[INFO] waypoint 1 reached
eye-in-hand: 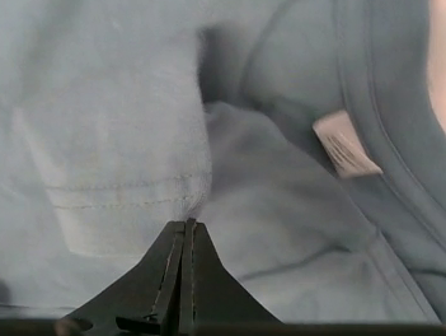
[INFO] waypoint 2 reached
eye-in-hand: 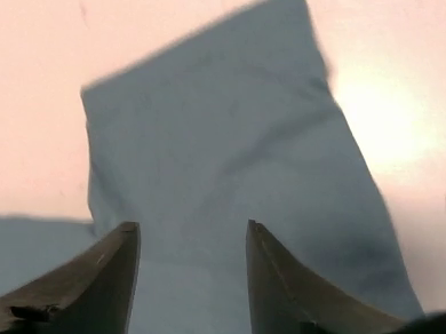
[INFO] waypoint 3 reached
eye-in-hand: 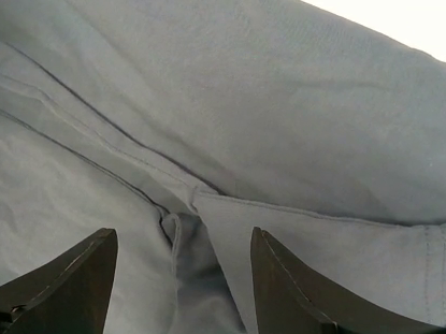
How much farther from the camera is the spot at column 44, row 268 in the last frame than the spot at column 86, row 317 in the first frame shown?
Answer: 1.0 in
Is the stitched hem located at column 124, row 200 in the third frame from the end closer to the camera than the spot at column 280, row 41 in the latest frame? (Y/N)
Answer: Y
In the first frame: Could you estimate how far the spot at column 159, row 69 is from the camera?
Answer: approx. 6.8 in
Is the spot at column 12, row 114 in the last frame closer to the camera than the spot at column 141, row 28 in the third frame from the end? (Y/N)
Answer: N
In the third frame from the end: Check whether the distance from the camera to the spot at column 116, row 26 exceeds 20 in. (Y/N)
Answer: N
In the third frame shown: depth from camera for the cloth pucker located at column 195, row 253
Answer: approx. 8.4 in
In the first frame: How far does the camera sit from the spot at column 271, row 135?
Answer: approx. 7.4 in
